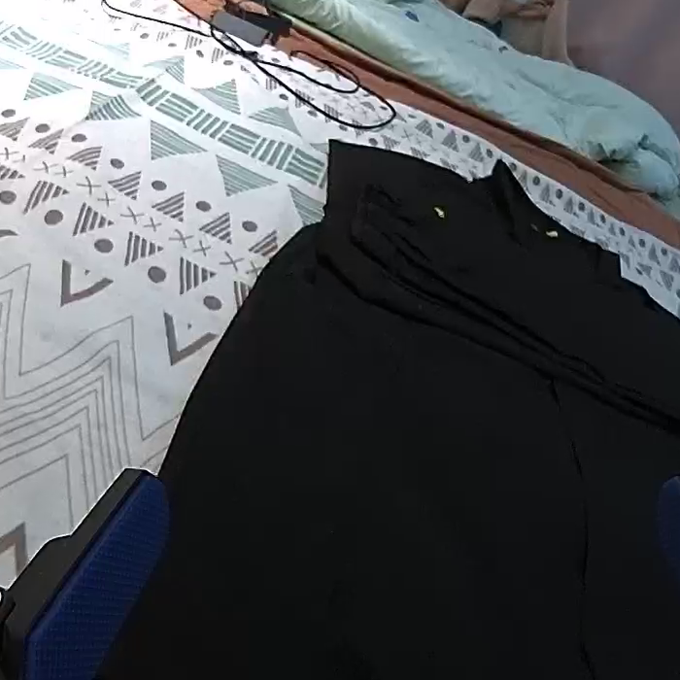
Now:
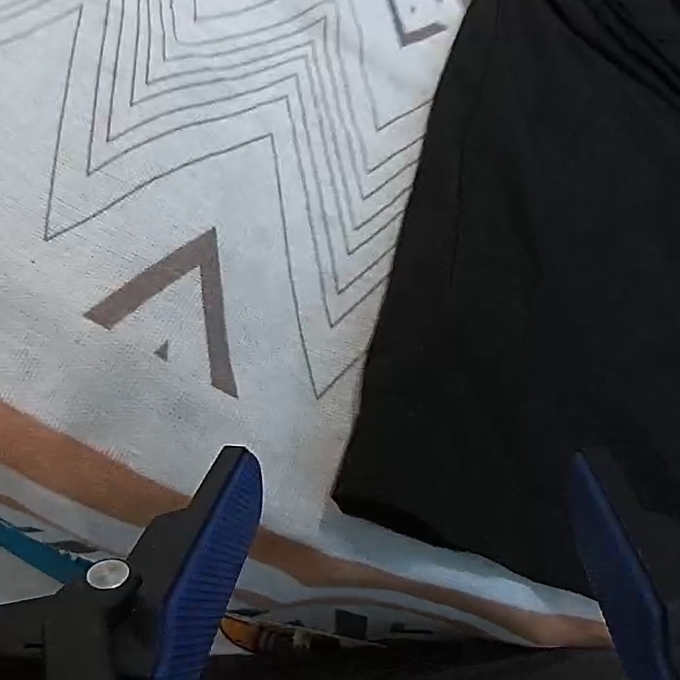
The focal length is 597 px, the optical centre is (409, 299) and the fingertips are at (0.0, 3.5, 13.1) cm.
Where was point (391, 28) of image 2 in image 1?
[164, 351]
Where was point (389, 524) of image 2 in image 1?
out of view
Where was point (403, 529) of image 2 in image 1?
out of view
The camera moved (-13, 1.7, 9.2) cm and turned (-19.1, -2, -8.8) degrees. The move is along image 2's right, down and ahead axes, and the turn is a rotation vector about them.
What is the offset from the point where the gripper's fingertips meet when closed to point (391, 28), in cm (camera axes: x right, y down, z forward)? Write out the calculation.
Same point in image 1: (164, 351)
Lens distortion: too large to triangulate
Estimated depth ≈ 26.0 cm
Right of the camera ≈ -0.8 cm
Down from the camera ≈ -12.7 cm
Offset = (right, down, depth) - fingertips = (-0.8, -12.7, 26.0) - (0.0, 3.5, 13.1) = (-0.8, -16.2, 12.9) cm
Is that point where the fingertips would close? no
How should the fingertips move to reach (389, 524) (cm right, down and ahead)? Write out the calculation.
Same point in image 1: out of view, so can't triangulate
Estimated depth ≈ 14.4 cm
Right of the camera ≈ -0.5 cm
Down from the camera ≈ 5.7 cm
Offset = (right, down, depth) - fingertips = (-0.5, 5.7, 14.4) - (0.0, 3.5, 13.1) = (-0.5, 2.2, 1.3) cm
Is that point where the fingertips would close? no
